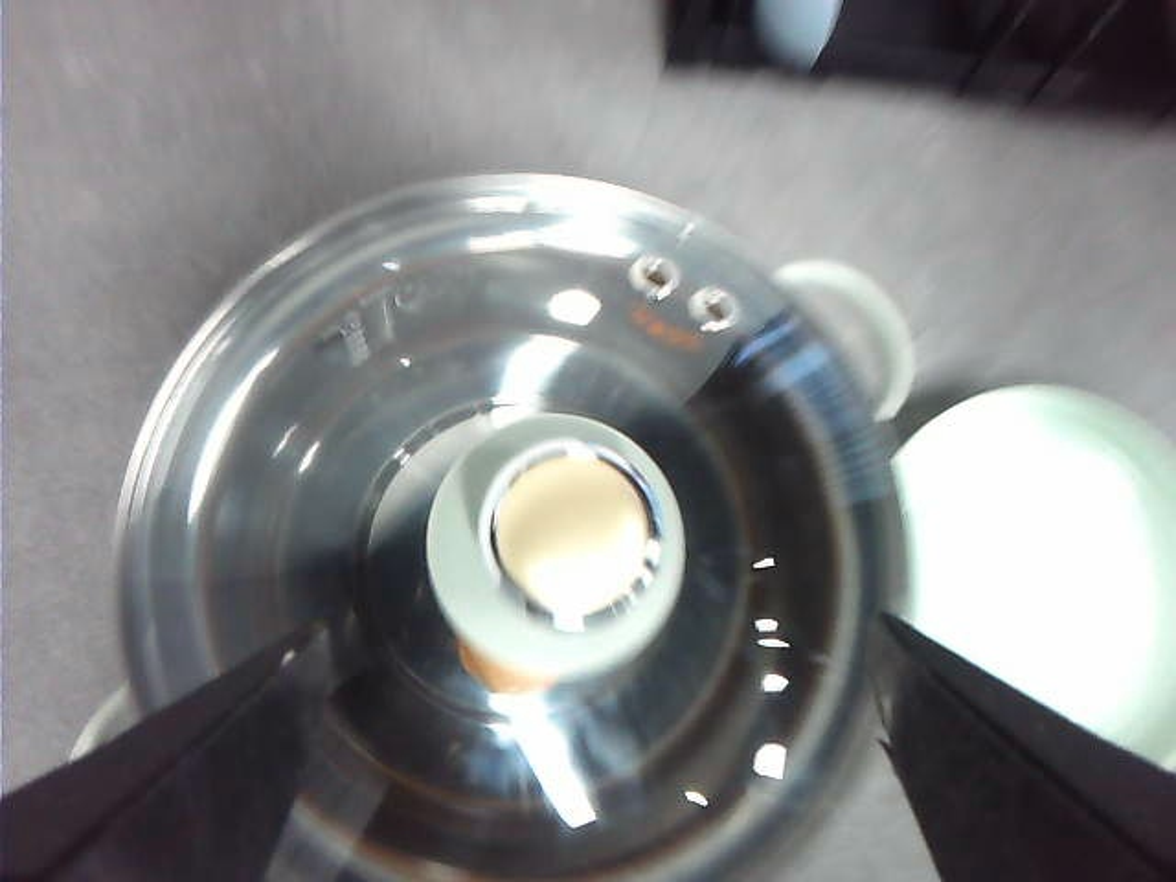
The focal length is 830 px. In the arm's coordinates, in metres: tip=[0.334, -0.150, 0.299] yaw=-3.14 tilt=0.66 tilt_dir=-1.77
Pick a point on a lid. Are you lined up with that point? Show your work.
Lid: at (508, 427)
Going straight down, the gripper lands at: (547, 663)
Offset right in the image ≈ -0.013 m
Offset up in the image ≈ 0.062 m
Image right, in the arm's axes = (cos(yaw), sin(yaw)) = (cos(-3.14), sin(-3.14)) = (-1.000, -0.002)
Image up, in the arm's axes = (-sin(yaw), cos(yaw)) = (0.002, -1.000)
Move = offset right × image right + offset up × image up = -0.013 × (-1.000, -0.002) + 0.062 × (0.002, -1.000) = (0.013, -0.062) m
Target = tip + move = (0.334, -0.150) + (0.013, -0.062) = (0.347, -0.212) m
Length of the move = √(0.013² + (-0.062)²) = 0.063 m
Lined up (within 0.02 m)? 0.063 ≥ 0.02, so no
